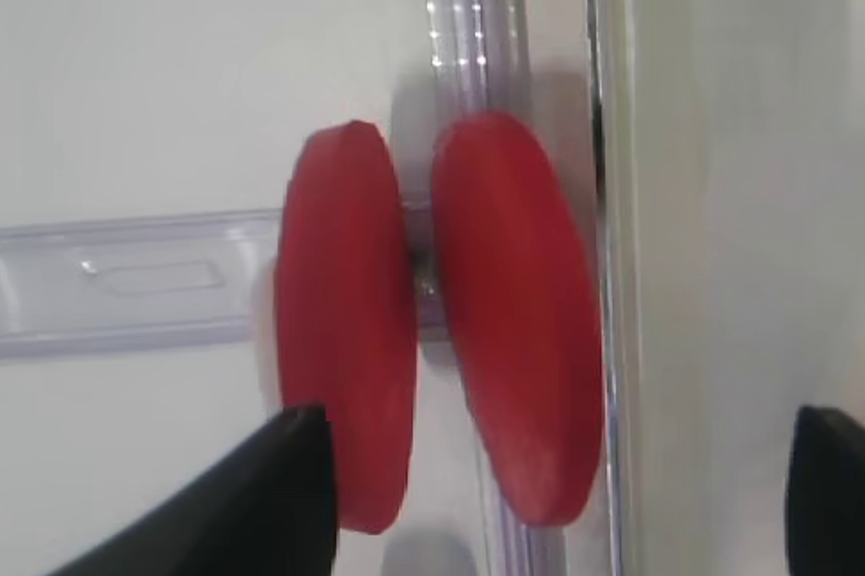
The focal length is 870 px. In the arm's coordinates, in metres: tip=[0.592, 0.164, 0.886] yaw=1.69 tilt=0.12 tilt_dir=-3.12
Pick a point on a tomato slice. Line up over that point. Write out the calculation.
Tomato slice: at (515, 280)
Going straight down, the gripper lands at: (559, 378)
Error right in the image ≈ -0.007 m
Error up in the image ≈ 0.014 m
Image right, in the arm's axes = (cos(yaw), sin(yaw)) = (cos(1.69), sin(1.69)) = (-0.119, 0.993)
Image up, in the arm's axes = (-sin(yaw), cos(yaw)) = (-0.993, -0.119)
Move = error right · image right + error up · image up = -0.007 · (-0.119, 0.993) + 0.014 · (-0.993, -0.119) = (-0.013, -0.009) m
Goal = tip + move = (0.592, 0.164) + (-0.013, -0.009) = (0.579, 0.155) m
Distance to move = √((-0.013)² + (-0.009)²) = 0.016 m
Lined up before moving (within 0.02 m)? 0.016 < 0.02, so yes
